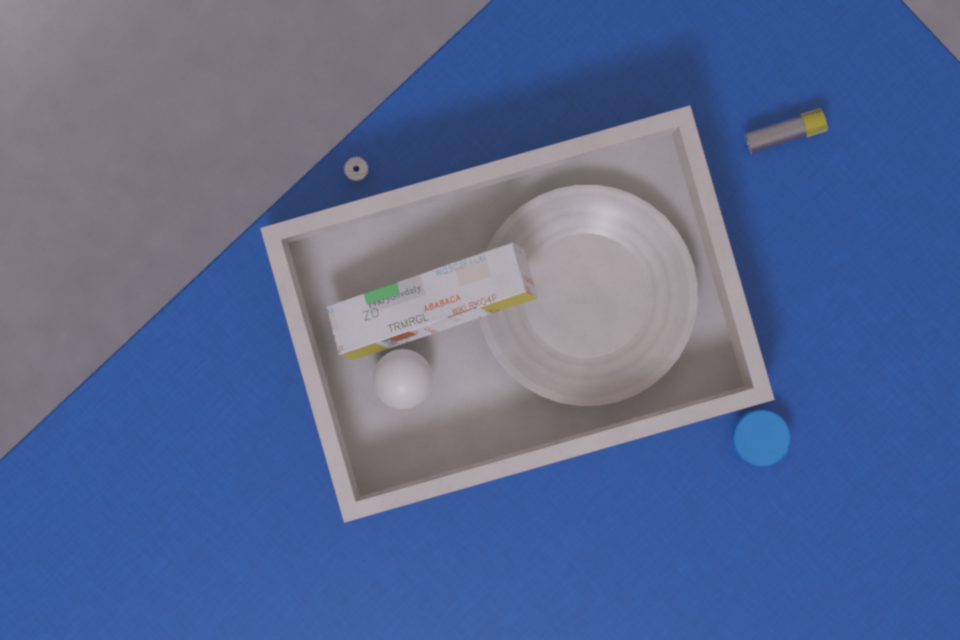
Along the optical axis, point column 305, row 98 lies beyond the box @ column 432, row 301 by 0.7 metres.
The ball @ column 402, row 379 has a depth from the camera of 2.0 metres.
Out of the plate @ column 594, row 296 and point column 312, row 148, the one further from the camera is point column 312, row 148.
The real-world distance between point column 305, row 98 and the ball @ column 402, row 379 is approximately 0.8 metres.
A straight line from the cylinder @ column 761, row 437 to the box @ column 432, row 301 would be 0.3 metres long.
